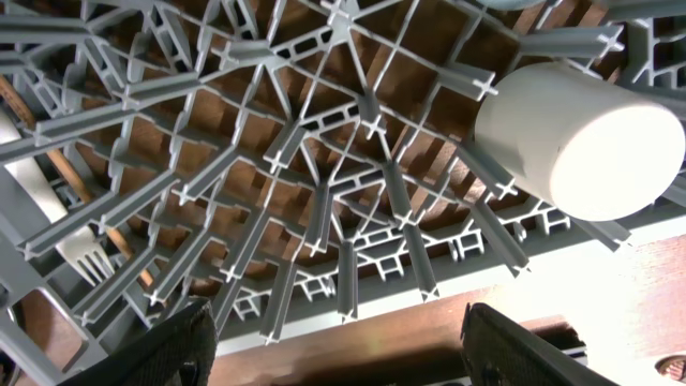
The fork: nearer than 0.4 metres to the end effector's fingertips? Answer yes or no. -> Yes
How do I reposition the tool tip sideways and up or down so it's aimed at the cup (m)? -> 0.10 metres right, 0.03 metres up
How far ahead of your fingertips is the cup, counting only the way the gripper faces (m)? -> 0.08 metres
